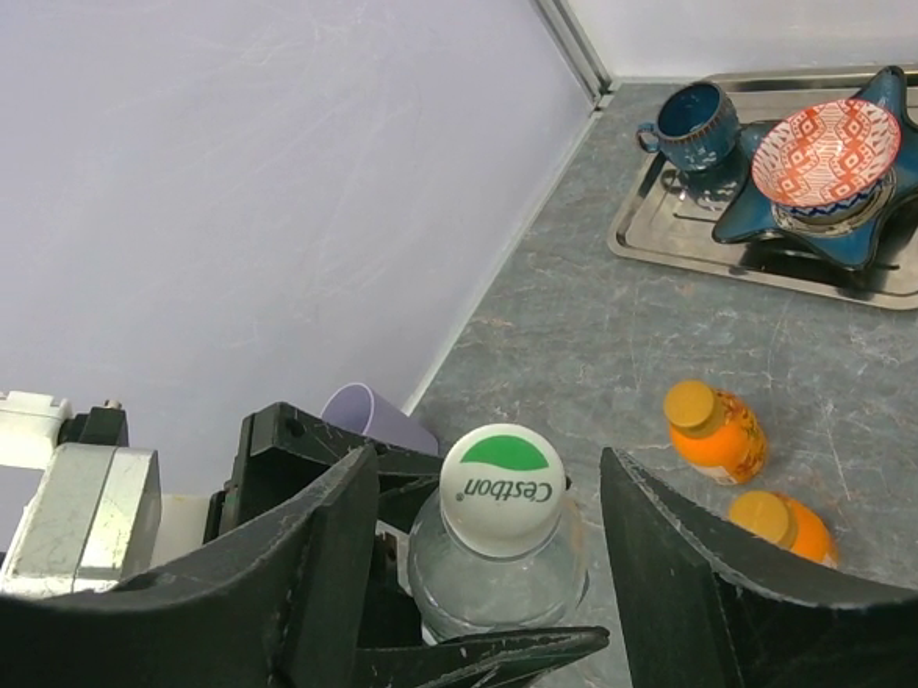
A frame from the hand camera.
| TCP lateral offset to the orange bottle at (779, 519) | Right: 18.1 cm. |
